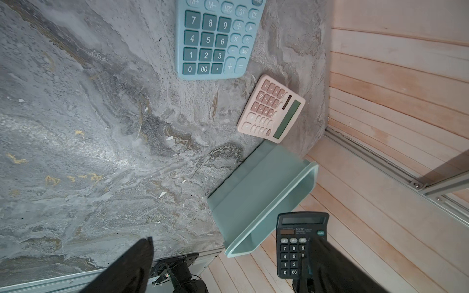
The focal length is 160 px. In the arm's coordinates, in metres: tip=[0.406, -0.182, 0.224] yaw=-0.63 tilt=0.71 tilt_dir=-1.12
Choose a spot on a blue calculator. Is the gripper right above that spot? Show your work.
Blue calculator: at (217, 26)
Spot straight below the gripper: (134, 96)
Gap right in the image ~ 0.115 m
Gap up in the image ~ 0.063 m
Image right, in the arm's axes = (cos(yaw), sin(yaw)) = (cos(-0.63), sin(-0.63)) = (0.808, -0.589)
Image up, in the arm's axes = (-sin(yaw), cos(yaw)) = (0.589, 0.808)
Move = gap right * image right + gap up * image up = 0.115 * (0.808, -0.589) + 0.063 * (0.589, 0.808) = (0.130, -0.017) m
Target = tip + move = (0.406, -0.182) + (0.130, -0.017) = (0.536, -0.199) m
Distance to move = sqrt(0.130**2 + (-0.017)**2) = 0.131 m
Lined up (within 0.02 m)? 0.131 >= 0.02, so no
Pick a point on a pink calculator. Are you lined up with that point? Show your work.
Pink calculator: at (274, 106)
Spot straight below the gripper: (134, 96)
Gap right in the image ~ 0.250 m
Gap up in the image ~ -0.086 m
Image right, in the arm's axes = (cos(yaw), sin(yaw)) = (cos(-0.63), sin(-0.63)) = (0.808, -0.589)
Image up, in the arm's axes = (-sin(yaw), cos(yaw)) = (0.589, 0.808)
Move = gap right * image right + gap up * image up = 0.250 * (0.808, -0.589) + (-0.086) * (0.589, 0.808) = (0.151, -0.217) m
Target = tip + move = (0.406, -0.182) + (0.151, -0.217) = (0.557, -0.399) m
Distance to move = sqrt(0.151**2 + (-0.217)**2) = 0.264 m
Lined up (within 0.02 m)? 0.264 >= 0.02, so no
